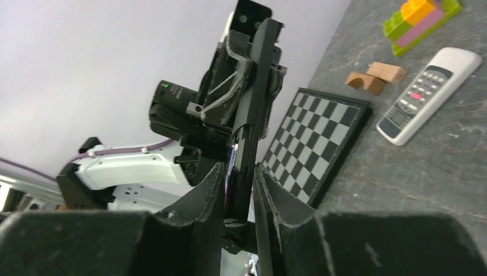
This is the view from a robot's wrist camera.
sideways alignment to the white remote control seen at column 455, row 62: 25.7 cm to the right
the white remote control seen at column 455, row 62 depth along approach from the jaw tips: 17.5 cm
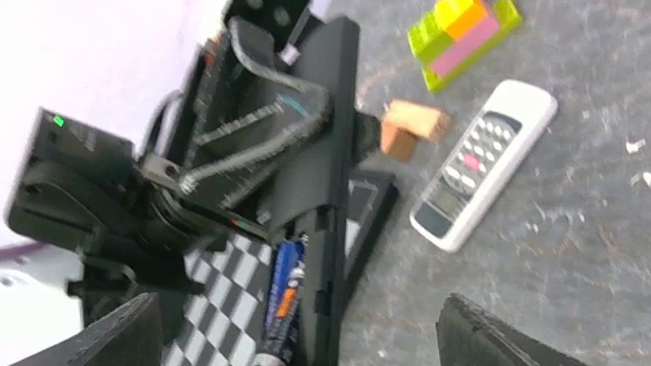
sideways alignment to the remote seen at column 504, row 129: 14.5 cm to the right
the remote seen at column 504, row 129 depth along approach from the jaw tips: 23.6 cm
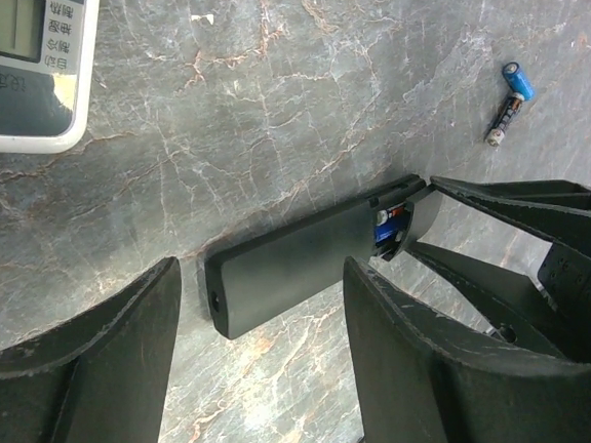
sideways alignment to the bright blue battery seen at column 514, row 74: 17.2 cm to the right
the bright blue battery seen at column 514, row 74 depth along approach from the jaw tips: 18.1 cm
